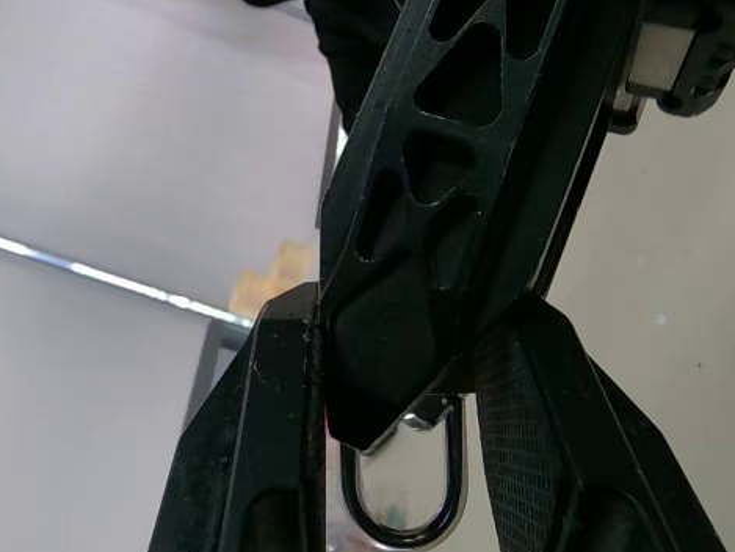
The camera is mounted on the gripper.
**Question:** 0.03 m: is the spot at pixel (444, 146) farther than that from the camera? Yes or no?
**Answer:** Yes

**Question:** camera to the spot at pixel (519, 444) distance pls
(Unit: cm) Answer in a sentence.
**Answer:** The estimated depth of the spot at pixel (519, 444) from the camera is 7.2 cm.

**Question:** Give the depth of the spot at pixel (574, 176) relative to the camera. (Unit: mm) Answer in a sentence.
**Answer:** Relative to the camera, the spot at pixel (574, 176) sits at a depth of 85 mm.

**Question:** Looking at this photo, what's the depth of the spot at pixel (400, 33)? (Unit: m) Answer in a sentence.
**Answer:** The spot at pixel (400, 33) has a depth from the camera of 0.090 m.

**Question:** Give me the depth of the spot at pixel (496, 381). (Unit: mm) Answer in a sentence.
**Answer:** The depth of the spot at pixel (496, 381) is 78 mm.

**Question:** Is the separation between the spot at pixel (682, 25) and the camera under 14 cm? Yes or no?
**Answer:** Yes

